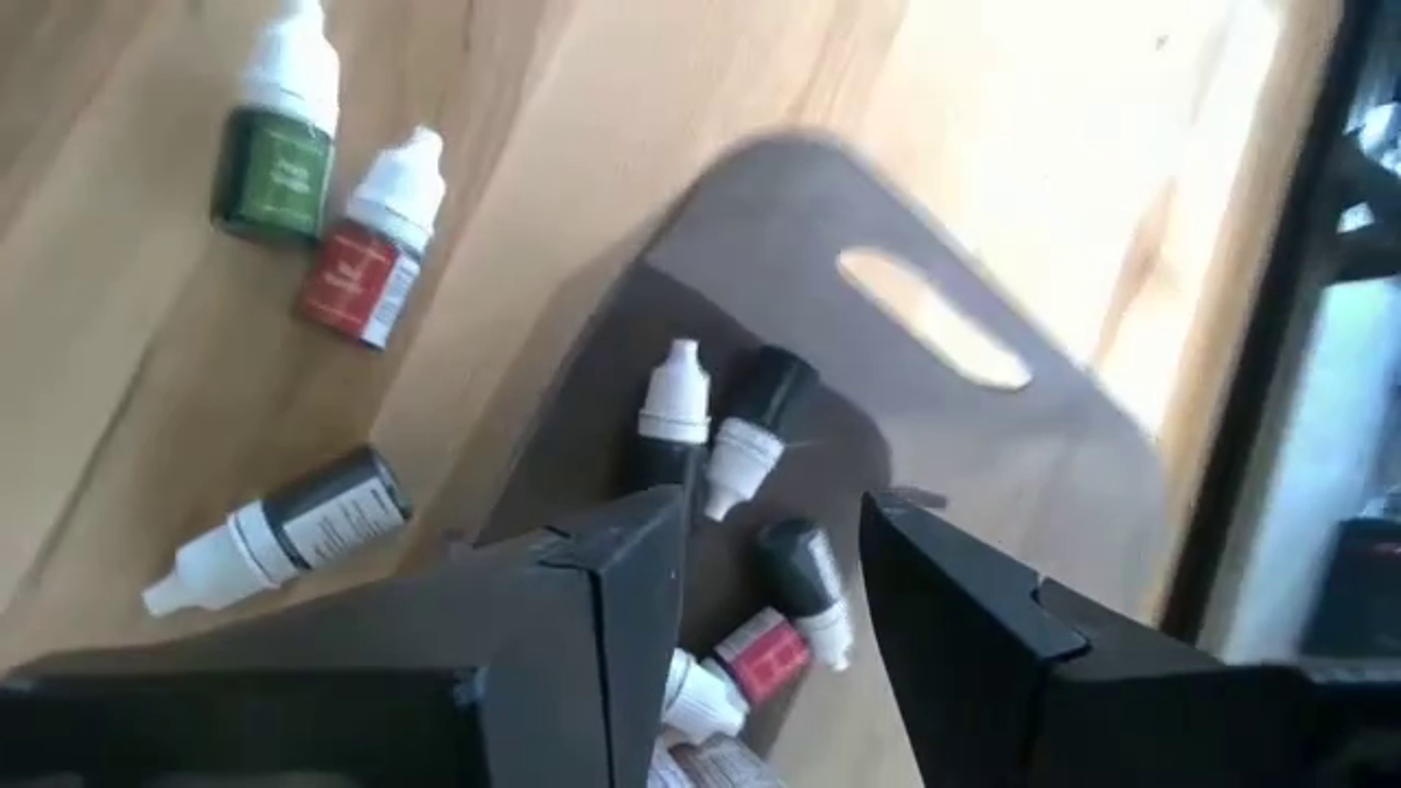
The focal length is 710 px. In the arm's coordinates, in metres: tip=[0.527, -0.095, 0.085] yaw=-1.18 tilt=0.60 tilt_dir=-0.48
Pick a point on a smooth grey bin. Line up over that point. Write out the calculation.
Smooth grey bin: pixel (964, 447)
Going straight down, the gripper lands at: (603, 470)
Offset right in the image ~ 0.131 m
Offset up in the image ~ 0.002 m
Image right, in the arm's axes = (cos(yaw), sin(yaw)) = (cos(-1.18), sin(-1.18)) = (0.381, -0.925)
Image up, in the arm's axes = (-sin(yaw), cos(yaw)) = (0.925, 0.381)
Move = offset right * image right + offset up * image up = 0.131 * (0.381, -0.925) + 0.002 * (0.925, 0.381) = (0.052, -0.120) m
Goal = tip + move = (0.527, -0.095) + (0.052, -0.120) = (0.579, -0.215) m
Length of the move = sqrt(0.052**2 + (-0.120)**2) = 0.131 m
Lined up to begin with (within 0.02 m)? 0.131 >= 0.02, so no
